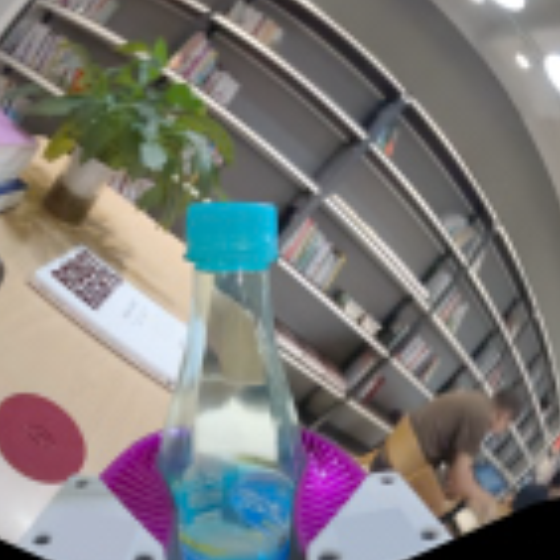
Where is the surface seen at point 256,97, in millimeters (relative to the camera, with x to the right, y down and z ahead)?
(-107, -1082, 1856)

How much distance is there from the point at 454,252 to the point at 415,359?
864 mm

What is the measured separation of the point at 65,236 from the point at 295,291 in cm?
187.8

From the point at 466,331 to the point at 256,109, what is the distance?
240.6 cm

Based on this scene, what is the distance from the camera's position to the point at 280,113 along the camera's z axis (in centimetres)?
191.2

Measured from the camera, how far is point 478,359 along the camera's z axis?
8.998ft

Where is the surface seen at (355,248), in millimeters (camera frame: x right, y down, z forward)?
(501, -209, 2247)

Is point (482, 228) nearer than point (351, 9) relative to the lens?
No

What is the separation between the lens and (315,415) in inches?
103.93

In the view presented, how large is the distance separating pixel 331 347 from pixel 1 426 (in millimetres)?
2441

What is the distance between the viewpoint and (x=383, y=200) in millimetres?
2173

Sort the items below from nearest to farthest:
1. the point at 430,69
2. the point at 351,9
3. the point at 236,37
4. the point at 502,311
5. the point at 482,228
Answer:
the point at 236,37, the point at 351,9, the point at 430,69, the point at 482,228, the point at 502,311

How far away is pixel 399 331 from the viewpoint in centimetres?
239.8

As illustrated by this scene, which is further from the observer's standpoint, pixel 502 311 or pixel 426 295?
pixel 502 311

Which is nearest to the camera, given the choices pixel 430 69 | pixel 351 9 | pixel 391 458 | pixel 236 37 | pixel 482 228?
pixel 391 458

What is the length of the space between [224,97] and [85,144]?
5.010ft

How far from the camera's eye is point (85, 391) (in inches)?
11.81

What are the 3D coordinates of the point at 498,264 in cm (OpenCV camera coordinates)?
(191.1, -14.7, 255.3)

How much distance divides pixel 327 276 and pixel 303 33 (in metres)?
1.543

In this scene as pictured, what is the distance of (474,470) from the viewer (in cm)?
155.4

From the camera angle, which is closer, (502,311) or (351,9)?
(351,9)

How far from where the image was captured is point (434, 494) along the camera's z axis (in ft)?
3.782

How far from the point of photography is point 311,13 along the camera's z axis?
5.013 feet
